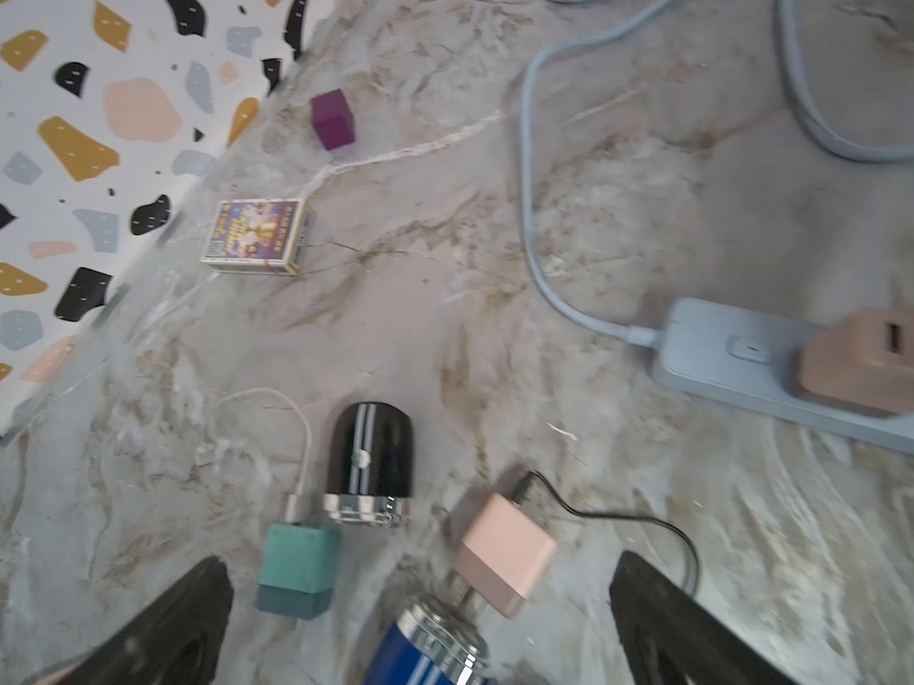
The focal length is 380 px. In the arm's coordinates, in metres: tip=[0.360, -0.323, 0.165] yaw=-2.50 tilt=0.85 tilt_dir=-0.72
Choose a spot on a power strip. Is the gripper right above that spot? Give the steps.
Power strip: pixel (725, 355)
Spot straight below the gripper: (475, 538)
Error right in the picture: about 0.137 m
Error up in the picture: about 0.085 m
Picture right, in the arm's axes = (cos(yaw), sin(yaw)) = (cos(-2.50), sin(-2.50)) = (-0.801, -0.598)
Picture up, in the arm's axes = (-sin(yaw), cos(yaw)) = (0.598, -0.801)
Move = error right * picture right + error up * picture up = 0.137 * (-0.801, -0.598) + 0.085 * (0.598, -0.801) = (-0.059, -0.150) m
New position = tip + move = (0.360, -0.323) + (-0.059, -0.150) = (0.301, -0.473) m
Distance to move = sqrt((-0.059)^2 + (-0.150)^2) = 0.161 m
Lined up (within 0.02 m)? 0.161 >= 0.02, so no
